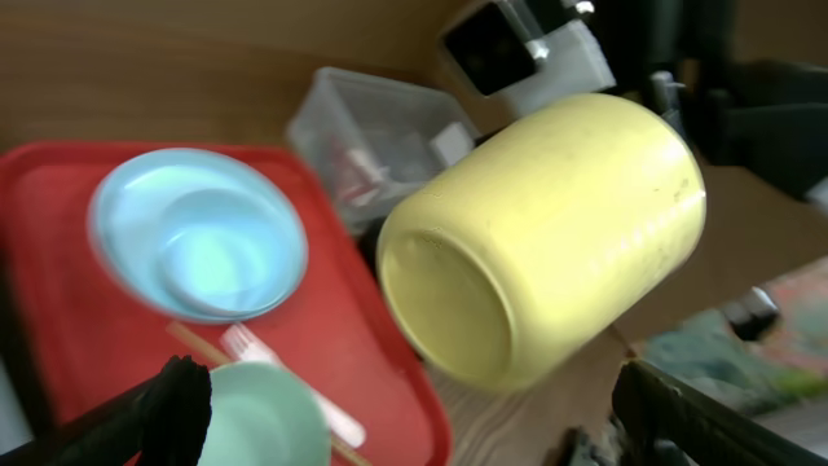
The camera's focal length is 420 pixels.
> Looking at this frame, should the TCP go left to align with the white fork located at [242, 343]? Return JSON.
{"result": true}
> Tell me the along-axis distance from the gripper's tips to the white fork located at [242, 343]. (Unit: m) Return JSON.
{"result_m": 0.210}
